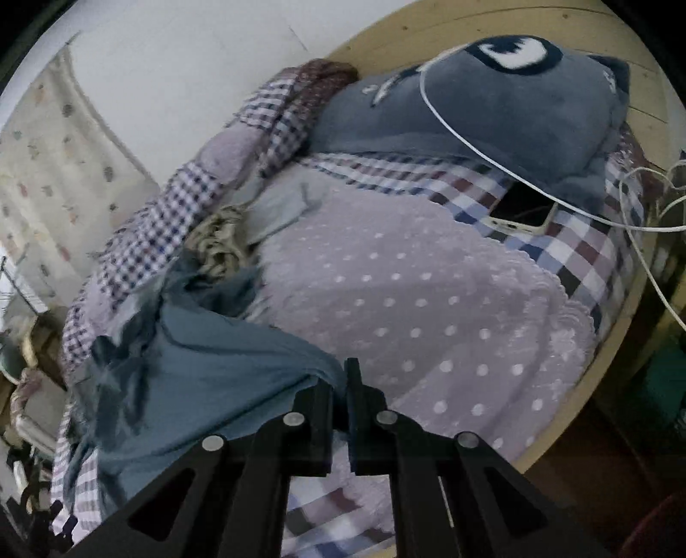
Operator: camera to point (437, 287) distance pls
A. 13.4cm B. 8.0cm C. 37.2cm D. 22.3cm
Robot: D
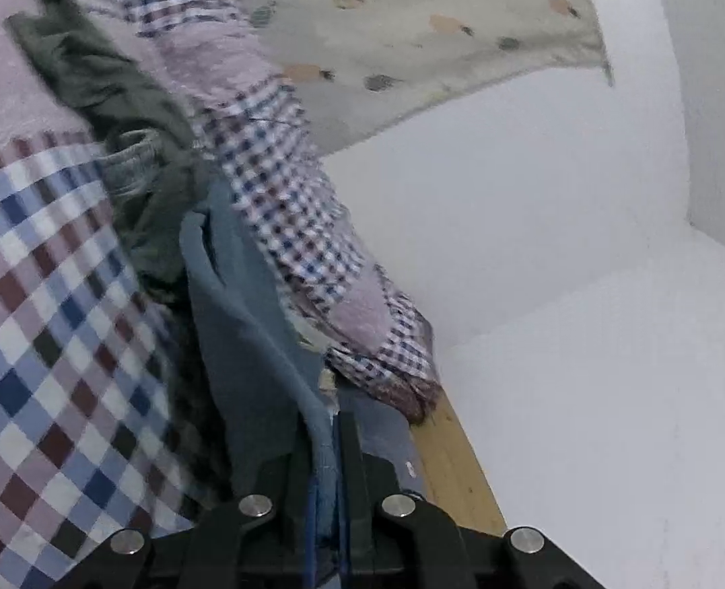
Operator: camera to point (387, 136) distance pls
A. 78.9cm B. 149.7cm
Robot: B
